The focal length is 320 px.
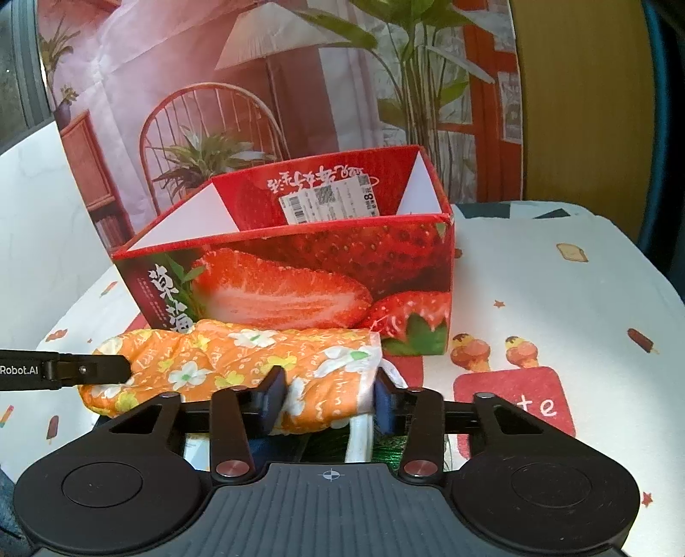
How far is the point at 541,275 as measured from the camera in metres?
0.314

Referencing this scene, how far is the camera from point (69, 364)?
0.461 ft

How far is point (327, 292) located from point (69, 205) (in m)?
1.209

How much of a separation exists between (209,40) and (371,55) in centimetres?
34.7

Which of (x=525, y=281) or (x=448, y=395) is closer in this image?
(x=448, y=395)

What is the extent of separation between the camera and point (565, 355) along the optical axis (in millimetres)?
223

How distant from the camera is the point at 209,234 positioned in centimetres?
41.4

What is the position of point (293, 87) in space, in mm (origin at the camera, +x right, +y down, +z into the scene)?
(-72, -428, 541)

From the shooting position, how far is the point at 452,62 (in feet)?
1.461

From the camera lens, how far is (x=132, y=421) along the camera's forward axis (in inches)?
2.77

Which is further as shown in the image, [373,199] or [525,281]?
[373,199]

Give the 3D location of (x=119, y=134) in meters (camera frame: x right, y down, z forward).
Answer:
(-0.564, -0.444, 0.641)

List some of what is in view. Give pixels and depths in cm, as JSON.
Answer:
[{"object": "box", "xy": [300, 274], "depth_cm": 23.2}]

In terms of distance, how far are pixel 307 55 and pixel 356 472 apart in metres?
0.671

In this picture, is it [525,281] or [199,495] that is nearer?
[199,495]

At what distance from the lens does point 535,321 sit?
0.866 feet

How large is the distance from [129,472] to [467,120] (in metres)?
0.681

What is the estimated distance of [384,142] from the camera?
59.0 cm
